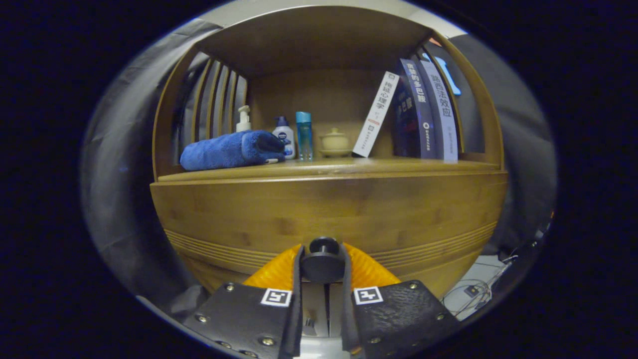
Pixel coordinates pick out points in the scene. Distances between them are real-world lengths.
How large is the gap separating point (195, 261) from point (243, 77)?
0.600 m

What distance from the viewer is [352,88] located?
0.426 meters

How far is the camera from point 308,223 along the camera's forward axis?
14.4 cm

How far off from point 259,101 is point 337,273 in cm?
57.1

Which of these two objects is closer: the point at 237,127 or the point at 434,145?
the point at 434,145

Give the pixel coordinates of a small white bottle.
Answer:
[284, 136]

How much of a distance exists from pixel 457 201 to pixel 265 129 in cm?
52.2

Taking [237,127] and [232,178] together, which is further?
[237,127]

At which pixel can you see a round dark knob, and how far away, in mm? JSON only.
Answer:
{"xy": [323, 259], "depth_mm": 110}

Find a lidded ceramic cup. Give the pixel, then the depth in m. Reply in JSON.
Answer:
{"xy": [335, 142], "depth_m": 0.373}

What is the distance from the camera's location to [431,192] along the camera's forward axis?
0.130m

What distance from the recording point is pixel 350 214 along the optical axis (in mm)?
141

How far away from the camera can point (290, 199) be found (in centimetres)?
14.1

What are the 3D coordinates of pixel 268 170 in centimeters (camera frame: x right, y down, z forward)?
(-5.2, -1.7, 15.1)

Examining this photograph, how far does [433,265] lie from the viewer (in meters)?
0.143

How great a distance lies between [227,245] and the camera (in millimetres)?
151

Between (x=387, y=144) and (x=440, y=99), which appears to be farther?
(x=387, y=144)

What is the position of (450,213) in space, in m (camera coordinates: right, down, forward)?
(0.137, 0.033, 0.133)

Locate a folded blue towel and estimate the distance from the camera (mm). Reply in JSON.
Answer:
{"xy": [229, 149], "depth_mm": 194}

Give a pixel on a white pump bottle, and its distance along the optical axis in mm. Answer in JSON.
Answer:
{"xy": [243, 119], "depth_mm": 371}

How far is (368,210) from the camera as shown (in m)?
0.139

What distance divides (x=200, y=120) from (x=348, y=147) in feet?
1.172

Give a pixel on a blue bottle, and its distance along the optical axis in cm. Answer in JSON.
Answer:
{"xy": [304, 134], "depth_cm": 39.1}
